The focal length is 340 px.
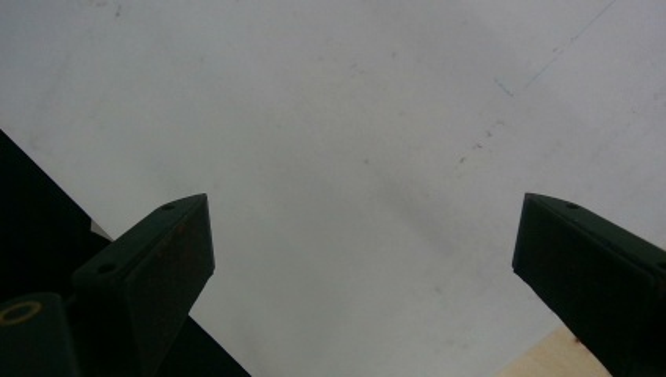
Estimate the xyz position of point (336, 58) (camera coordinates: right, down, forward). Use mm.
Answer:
(3, -78, 205)

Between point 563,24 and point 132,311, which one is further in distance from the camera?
point 563,24

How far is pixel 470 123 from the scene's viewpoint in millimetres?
199

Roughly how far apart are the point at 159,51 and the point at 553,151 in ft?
0.818

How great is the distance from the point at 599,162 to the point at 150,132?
276mm

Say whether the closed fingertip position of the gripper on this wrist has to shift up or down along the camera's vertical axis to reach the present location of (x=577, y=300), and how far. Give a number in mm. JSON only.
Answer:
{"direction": "down", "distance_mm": 18}

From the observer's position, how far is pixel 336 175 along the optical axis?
213 millimetres

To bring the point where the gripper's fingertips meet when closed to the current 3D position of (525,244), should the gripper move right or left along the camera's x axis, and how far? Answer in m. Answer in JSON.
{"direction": "right", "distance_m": 0.042}

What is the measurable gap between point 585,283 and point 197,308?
0.231 metres

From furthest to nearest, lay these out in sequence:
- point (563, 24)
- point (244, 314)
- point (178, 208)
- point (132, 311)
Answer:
1. point (244, 314)
2. point (563, 24)
3. point (178, 208)
4. point (132, 311)

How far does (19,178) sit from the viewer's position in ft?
0.940

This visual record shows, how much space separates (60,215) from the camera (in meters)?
0.291

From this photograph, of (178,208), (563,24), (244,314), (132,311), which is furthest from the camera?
(244,314)

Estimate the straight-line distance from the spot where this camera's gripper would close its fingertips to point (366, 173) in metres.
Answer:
0.100

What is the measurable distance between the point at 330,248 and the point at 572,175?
0.148 meters

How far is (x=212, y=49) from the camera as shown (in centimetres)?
21.5

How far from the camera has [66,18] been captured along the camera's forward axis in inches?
8.90

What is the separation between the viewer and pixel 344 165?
21.2 cm

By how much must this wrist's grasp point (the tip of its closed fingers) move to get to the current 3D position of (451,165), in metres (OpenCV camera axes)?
(0.062, -0.020, 0.091)

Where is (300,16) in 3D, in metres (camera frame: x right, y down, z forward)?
(-0.019, -0.104, 0.205)

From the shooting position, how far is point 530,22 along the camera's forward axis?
0.189 metres

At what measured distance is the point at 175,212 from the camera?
8.4cm

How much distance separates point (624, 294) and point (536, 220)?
0.026m

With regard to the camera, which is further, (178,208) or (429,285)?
(429,285)

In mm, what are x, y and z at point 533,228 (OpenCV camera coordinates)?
(51, 10, 86)

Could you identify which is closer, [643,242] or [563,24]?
[643,242]

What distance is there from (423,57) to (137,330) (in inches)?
7.57
